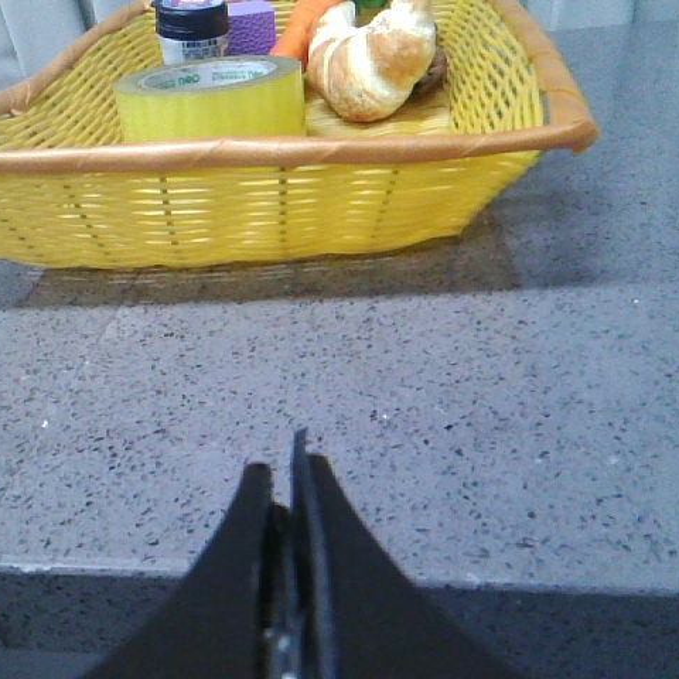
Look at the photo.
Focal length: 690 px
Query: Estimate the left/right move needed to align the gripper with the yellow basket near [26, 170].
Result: left: 9.7 cm
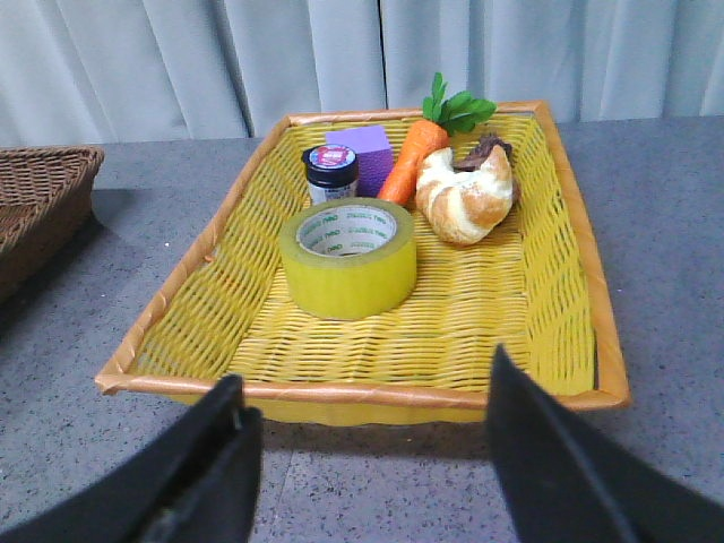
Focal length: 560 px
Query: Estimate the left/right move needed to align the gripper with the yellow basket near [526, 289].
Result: right: 12.9 cm
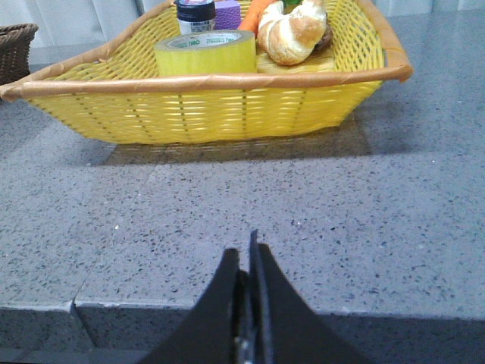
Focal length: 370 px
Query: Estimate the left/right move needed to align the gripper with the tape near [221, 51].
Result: left: 2.4 cm
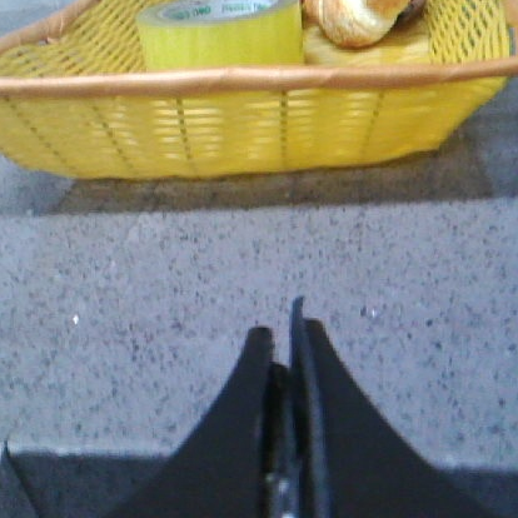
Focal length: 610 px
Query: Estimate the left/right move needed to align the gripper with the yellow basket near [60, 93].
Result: left: 9.6 cm
